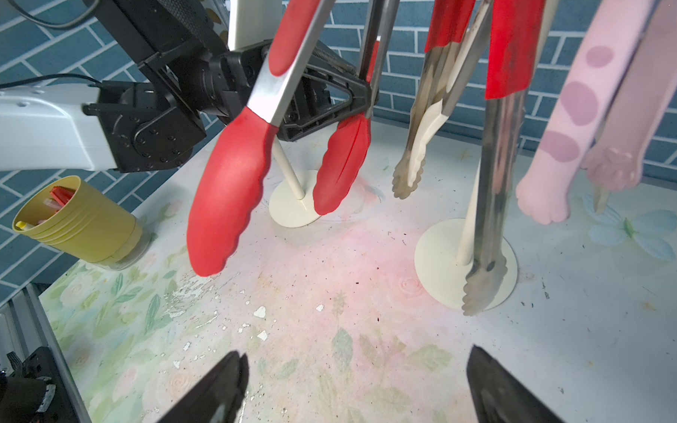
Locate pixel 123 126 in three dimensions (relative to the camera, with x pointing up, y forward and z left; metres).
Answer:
(0.069, 0.227, 0.187)

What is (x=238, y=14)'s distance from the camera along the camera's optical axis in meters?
0.182

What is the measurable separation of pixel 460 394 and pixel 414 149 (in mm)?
276

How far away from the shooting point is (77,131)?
219mm

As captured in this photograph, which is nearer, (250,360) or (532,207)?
(532,207)

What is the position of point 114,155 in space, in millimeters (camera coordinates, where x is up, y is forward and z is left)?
(47, 237, 203)

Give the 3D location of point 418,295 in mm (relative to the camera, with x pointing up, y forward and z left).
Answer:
(-115, 365, -118)

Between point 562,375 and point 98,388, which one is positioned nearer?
point 562,375

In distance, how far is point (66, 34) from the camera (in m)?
0.522

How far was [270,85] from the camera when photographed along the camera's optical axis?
12.4 cm

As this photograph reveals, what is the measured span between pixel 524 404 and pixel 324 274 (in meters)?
0.370

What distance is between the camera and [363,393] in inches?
12.42

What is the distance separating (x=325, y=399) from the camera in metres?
0.323

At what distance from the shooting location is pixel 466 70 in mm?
148

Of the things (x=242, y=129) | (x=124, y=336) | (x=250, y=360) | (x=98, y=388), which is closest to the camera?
(x=242, y=129)

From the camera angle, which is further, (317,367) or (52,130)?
(317,367)

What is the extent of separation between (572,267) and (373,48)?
1.254 feet

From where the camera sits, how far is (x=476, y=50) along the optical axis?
0.139 metres

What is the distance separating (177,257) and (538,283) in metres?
0.634

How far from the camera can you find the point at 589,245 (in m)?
0.343

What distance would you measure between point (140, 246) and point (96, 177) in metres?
0.229

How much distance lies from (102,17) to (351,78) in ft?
0.610

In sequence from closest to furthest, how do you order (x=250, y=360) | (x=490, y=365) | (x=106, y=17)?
1. (x=490, y=365)
2. (x=106, y=17)
3. (x=250, y=360)
